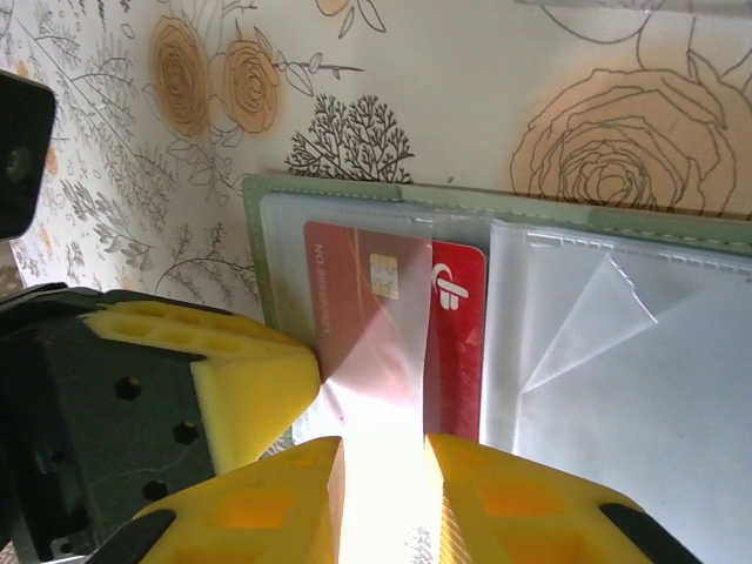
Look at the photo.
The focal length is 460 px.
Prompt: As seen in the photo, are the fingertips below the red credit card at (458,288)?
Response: yes

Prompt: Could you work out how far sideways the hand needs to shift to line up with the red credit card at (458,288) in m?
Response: 0.017 m right

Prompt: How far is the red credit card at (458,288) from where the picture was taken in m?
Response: 0.102 m

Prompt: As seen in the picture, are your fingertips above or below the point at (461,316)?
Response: below

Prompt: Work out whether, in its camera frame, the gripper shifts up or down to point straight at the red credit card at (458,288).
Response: up

